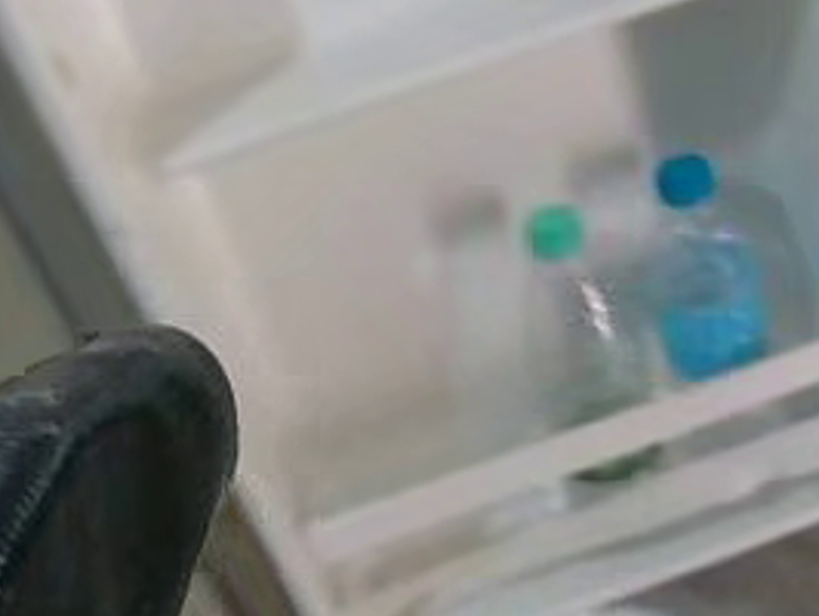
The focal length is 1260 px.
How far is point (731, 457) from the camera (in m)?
0.70
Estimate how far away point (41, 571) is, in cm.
6.8
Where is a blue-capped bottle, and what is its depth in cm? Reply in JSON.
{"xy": [706, 281], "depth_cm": 67.7}
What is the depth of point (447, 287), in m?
0.67
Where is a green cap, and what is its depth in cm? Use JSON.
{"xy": [555, 232], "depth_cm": 63.9}
